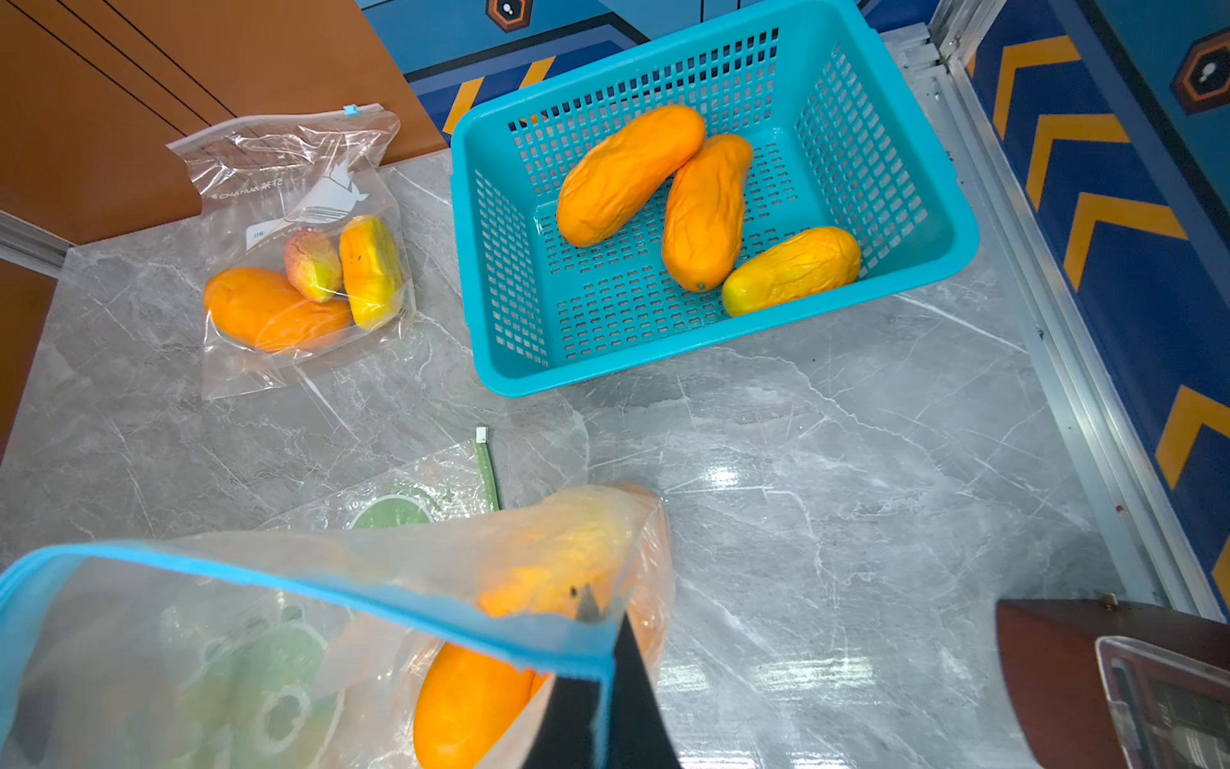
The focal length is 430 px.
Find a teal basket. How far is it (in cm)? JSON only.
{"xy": [788, 75], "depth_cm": 39.9}
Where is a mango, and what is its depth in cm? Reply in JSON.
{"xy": [313, 263], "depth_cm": 42.7}
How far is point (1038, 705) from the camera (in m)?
0.273
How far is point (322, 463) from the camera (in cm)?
44.2
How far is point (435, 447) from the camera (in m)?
0.423
